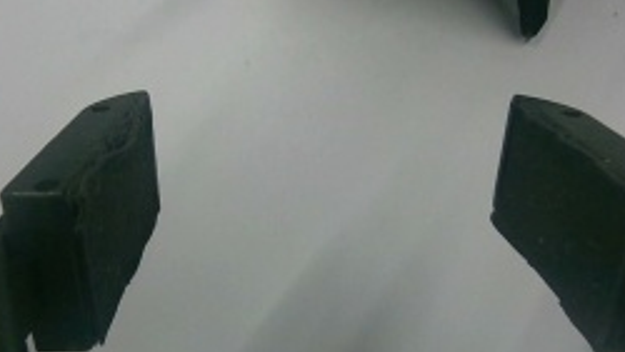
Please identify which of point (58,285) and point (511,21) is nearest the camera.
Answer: point (58,285)
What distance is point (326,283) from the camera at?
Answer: around 145 mm
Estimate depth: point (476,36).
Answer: around 196 mm
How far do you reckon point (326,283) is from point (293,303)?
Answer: around 10 mm
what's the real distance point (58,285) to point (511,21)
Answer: around 181 mm
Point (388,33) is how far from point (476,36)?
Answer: around 32 mm
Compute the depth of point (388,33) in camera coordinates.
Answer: around 195 mm
